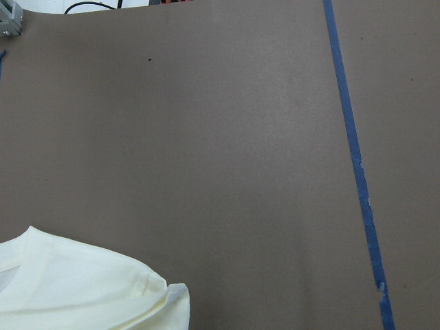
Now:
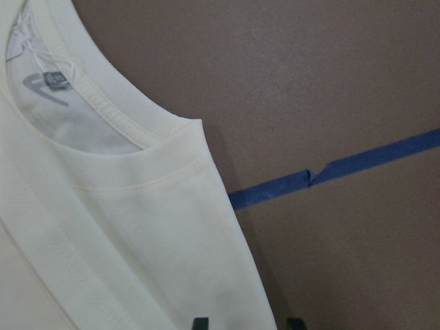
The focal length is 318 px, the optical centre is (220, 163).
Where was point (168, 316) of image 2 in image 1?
out of view
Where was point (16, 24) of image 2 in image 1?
out of view
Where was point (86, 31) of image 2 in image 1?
out of view
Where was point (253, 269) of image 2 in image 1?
out of view
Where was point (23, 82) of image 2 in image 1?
out of view
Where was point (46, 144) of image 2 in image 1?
out of view
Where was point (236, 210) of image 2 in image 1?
out of view
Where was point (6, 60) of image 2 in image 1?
out of view
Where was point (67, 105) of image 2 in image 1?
out of view
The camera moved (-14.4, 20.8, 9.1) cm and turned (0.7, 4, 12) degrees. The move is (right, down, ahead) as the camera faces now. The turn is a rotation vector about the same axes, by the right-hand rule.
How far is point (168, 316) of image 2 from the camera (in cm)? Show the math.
Same point in image 1: out of view, so can't triangulate
Depth ≈ 15.9 cm
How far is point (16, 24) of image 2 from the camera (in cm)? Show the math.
Same point in image 1: out of view, so can't triangulate
Depth ≈ 22.1 cm
